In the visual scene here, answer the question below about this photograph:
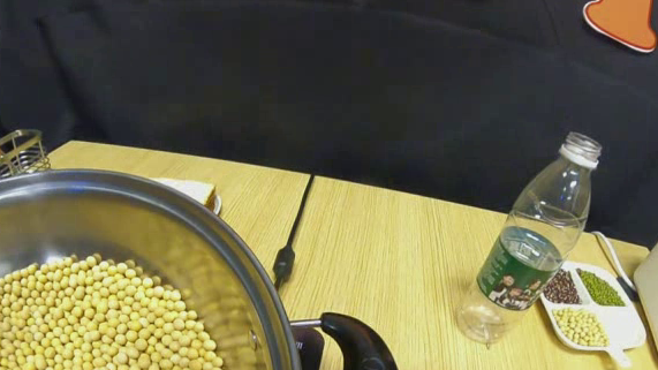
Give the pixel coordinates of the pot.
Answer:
(96, 213)

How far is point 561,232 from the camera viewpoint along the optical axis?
227mm

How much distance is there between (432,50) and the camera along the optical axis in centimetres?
48.7

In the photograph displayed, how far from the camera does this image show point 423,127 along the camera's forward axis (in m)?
0.549

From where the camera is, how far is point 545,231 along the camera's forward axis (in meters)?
0.234

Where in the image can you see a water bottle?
(534,240)

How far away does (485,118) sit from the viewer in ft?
1.724

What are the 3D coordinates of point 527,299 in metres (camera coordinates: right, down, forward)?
(0.159, 0.093, 0.259)

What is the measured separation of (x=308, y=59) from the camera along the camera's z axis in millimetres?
520

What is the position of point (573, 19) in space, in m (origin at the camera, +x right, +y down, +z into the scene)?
(0.347, -0.295, 0.417)

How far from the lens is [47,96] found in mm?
600

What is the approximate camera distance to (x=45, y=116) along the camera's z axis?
2.048 feet

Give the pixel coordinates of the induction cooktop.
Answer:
(309, 350)
